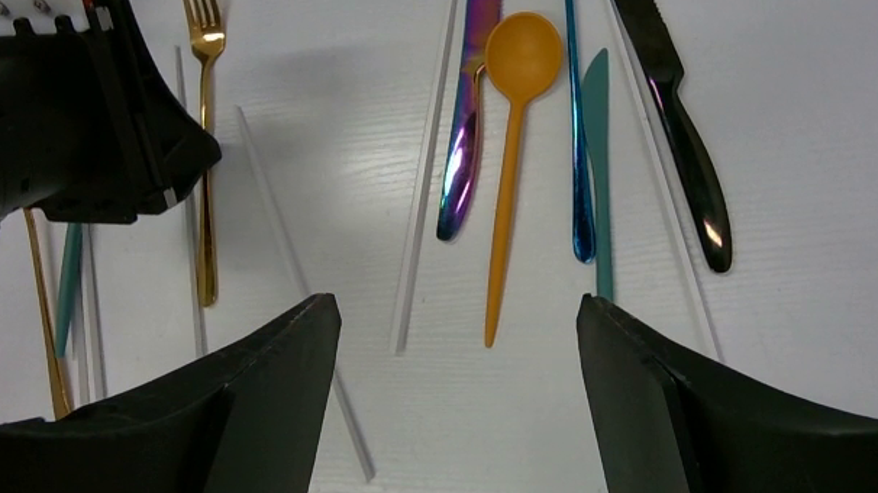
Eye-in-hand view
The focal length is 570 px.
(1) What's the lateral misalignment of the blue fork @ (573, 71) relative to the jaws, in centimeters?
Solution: Just about 6.2 centimeters right.
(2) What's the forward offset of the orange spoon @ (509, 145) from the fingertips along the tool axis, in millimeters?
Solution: I'd say 149 millimeters.
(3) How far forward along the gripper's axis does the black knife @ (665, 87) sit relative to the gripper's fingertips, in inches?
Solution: 6.5 inches along the approach axis.
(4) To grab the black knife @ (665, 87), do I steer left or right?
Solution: I'd say right.
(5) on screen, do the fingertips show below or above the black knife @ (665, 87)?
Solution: The fingertips appear below the black knife @ (665, 87) in the photo.
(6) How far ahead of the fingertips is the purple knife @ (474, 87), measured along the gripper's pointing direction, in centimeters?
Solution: Approx. 18.2 centimeters.
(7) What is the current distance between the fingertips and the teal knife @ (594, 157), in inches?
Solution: It measures 6.9 inches.
